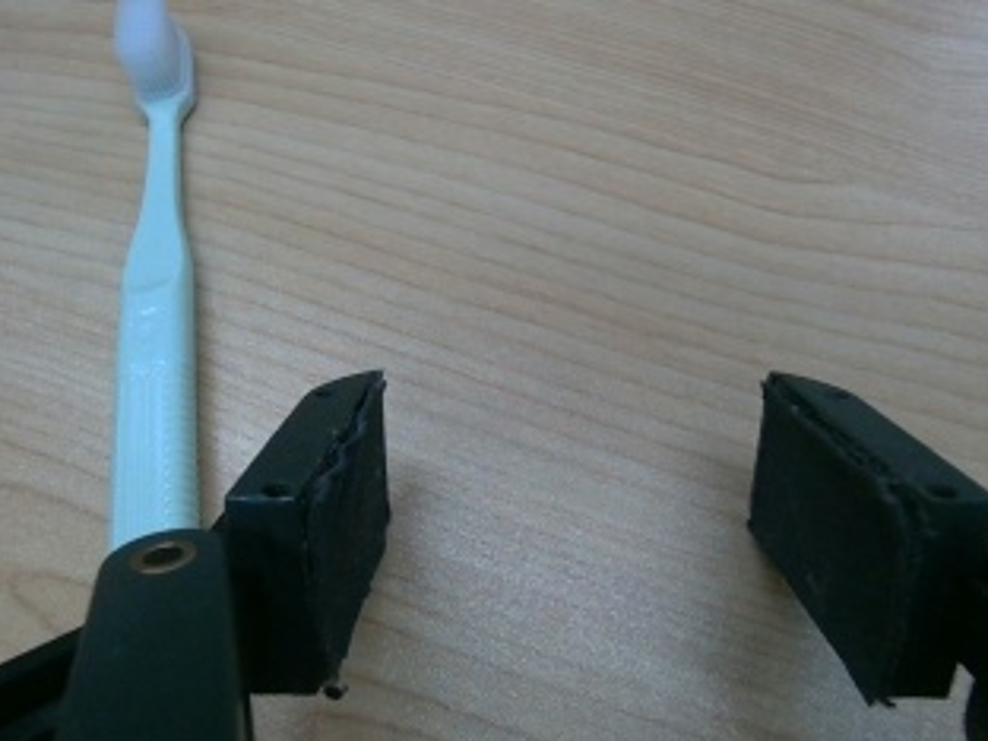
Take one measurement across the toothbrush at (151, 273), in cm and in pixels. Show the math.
Physical size ~ 1.2 cm
Edge pixels: (125, 273), (191, 273)
Apparent size = 191 - 125 = 66 px
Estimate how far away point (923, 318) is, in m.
0.126
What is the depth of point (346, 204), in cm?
14.2
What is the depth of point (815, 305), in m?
0.127
